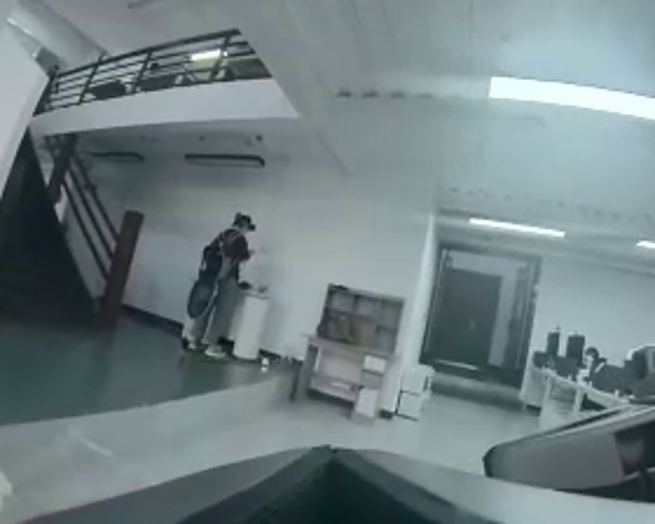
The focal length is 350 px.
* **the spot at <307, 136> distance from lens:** 12.9 feet
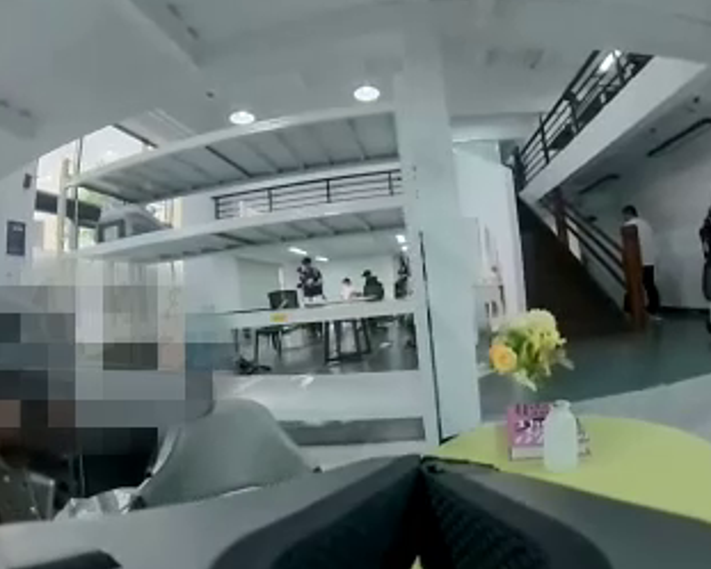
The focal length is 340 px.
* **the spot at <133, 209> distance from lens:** 6.2 feet
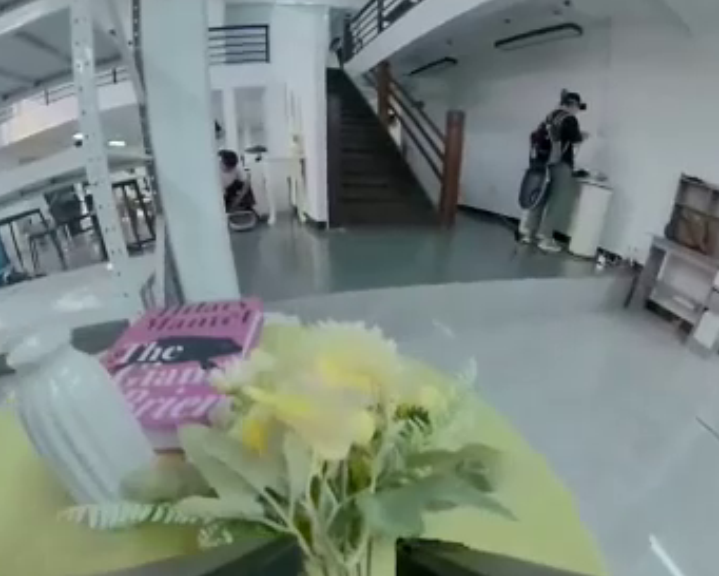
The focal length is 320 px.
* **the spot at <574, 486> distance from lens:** 3.0 feet
